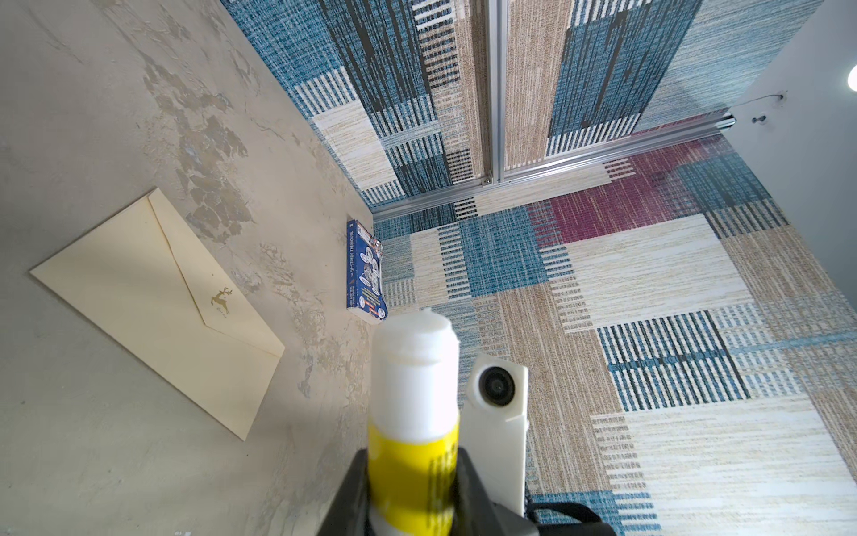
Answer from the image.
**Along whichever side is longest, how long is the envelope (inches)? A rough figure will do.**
8 in

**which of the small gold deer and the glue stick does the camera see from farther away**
the small gold deer

